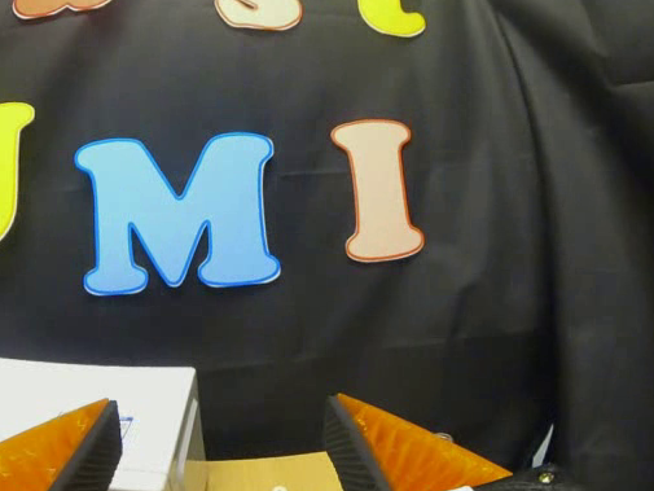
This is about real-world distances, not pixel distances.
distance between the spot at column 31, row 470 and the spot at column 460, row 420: 915 mm
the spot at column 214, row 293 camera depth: 704 mm
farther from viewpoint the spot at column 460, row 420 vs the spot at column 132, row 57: the spot at column 460, row 420
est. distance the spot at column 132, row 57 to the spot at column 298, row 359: 720 mm
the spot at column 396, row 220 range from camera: 794 mm
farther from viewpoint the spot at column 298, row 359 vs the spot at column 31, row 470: the spot at column 298, row 359
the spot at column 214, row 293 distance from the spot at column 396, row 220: 376 mm
